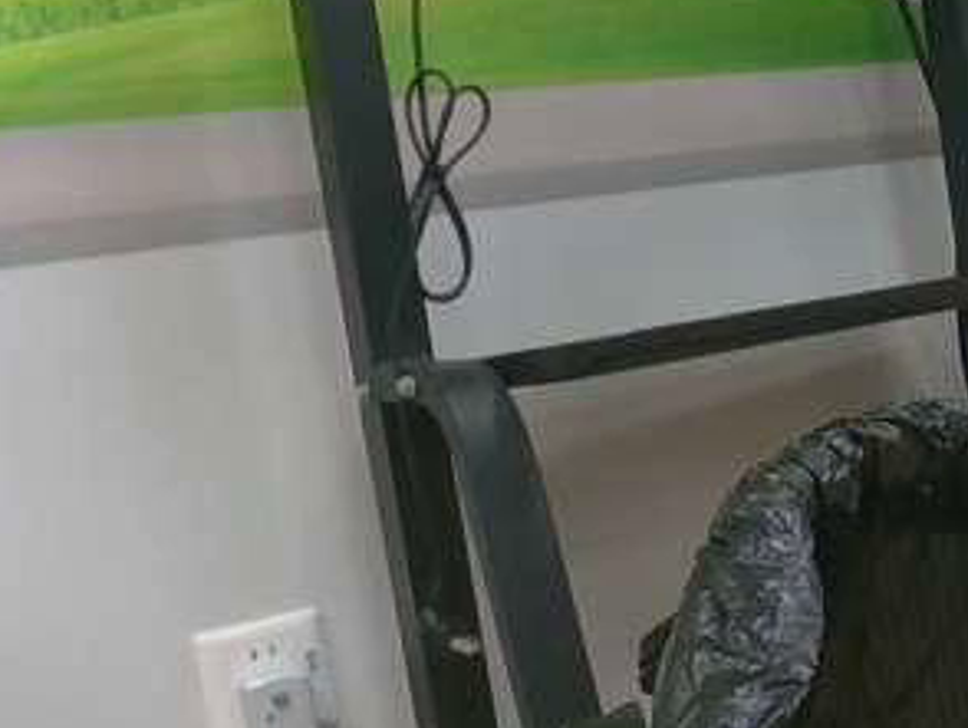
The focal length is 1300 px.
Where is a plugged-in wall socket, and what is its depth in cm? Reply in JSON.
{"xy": [265, 683], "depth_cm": 86.5}
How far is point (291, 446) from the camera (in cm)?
89.9
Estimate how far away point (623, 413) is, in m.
1.016
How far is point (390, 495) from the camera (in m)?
0.788
